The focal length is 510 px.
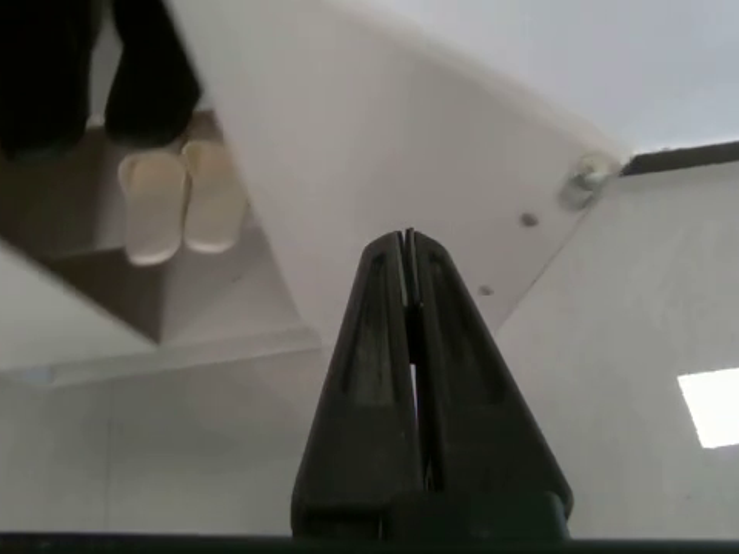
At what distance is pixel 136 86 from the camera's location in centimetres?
46.0

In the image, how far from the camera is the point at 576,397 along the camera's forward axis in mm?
918

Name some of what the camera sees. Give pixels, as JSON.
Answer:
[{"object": "small metal fitting", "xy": [587, 182]}]

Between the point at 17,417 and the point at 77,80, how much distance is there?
2.510 feet

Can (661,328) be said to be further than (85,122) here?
Yes

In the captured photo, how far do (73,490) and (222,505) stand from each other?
0.900 feet

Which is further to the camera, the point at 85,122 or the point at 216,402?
the point at 216,402

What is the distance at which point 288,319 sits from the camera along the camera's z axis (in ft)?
2.824

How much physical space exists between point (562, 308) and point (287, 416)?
0.562 meters

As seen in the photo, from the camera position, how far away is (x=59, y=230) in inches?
27.58

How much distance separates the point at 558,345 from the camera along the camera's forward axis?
37.25 inches

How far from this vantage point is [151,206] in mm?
686

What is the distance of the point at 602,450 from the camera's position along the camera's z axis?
0.890 metres

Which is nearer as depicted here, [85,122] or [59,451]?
[85,122]

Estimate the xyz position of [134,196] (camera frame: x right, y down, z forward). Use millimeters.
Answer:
(-325, -112, 693)

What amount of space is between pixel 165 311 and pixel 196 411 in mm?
200

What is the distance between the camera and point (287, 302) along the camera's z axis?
34.11 inches

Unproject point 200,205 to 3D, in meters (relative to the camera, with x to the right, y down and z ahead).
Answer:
(-0.234, -0.100, 0.695)
